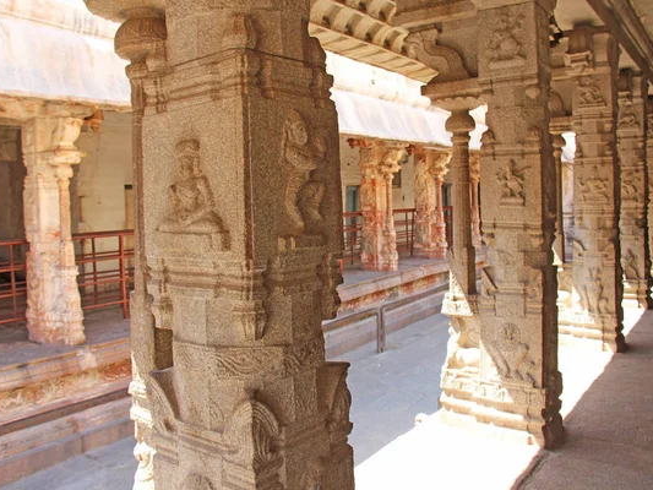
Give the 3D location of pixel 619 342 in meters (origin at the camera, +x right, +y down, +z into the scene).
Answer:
(2.94, 0.98, 6.47)

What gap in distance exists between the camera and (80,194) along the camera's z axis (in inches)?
448

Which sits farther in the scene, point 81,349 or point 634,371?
point 81,349

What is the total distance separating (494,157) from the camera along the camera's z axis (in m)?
4.13

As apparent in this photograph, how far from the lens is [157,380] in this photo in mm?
2459

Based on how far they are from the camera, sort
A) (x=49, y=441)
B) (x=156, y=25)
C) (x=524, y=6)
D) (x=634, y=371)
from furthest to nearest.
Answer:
(x=49, y=441), (x=634, y=371), (x=524, y=6), (x=156, y=25)

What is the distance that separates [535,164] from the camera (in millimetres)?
4008

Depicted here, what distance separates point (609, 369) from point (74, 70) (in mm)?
6182

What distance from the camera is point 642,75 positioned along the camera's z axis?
8030mm

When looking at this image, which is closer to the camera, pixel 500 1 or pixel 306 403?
pixel 306 403

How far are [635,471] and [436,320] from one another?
11066 millimetres

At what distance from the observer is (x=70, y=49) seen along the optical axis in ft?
23.2

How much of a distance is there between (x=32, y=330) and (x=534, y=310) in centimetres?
604

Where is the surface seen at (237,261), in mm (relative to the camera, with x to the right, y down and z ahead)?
(-295, 55, 2139)

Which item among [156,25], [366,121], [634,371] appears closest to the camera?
[156,25]

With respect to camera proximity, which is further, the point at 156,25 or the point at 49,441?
the point at 49,441

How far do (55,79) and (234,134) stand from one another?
17.9 feet

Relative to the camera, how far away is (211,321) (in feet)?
7.41

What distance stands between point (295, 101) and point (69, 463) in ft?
21.1

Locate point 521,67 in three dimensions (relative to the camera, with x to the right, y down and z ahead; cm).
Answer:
(120, -109, 398)

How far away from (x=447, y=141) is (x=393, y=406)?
27.5 ft

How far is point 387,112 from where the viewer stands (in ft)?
43.7

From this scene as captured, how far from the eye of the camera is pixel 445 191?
2418 cm
